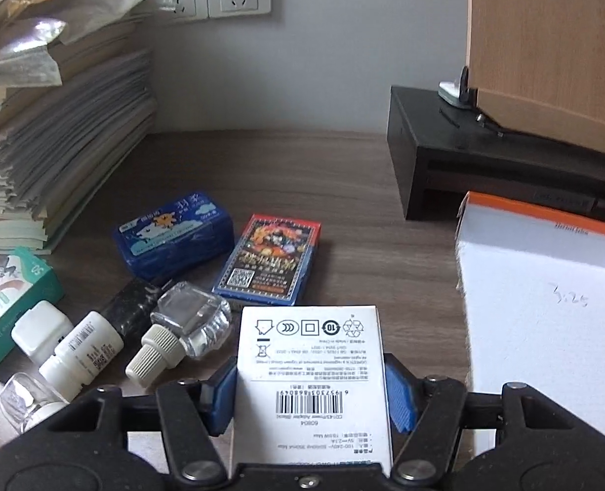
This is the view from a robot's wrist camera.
* **pixel (0, 302) compared to pixel (523, 206), nearer:** pixel (0, 302)
* **pixel (598, 268) depth from viewpoint (cm):** 28
* **distant one of pixel (134, 33), pixel (13, 164):** pixel (134, 33)
* **pixel (19, 108) camera distance (cm):** 24
* **pixel (377, 153) distance from viewpoint (cm):** 45
* **distance from pixel (19, 108) to pixel (598, 268) (cm):** 57
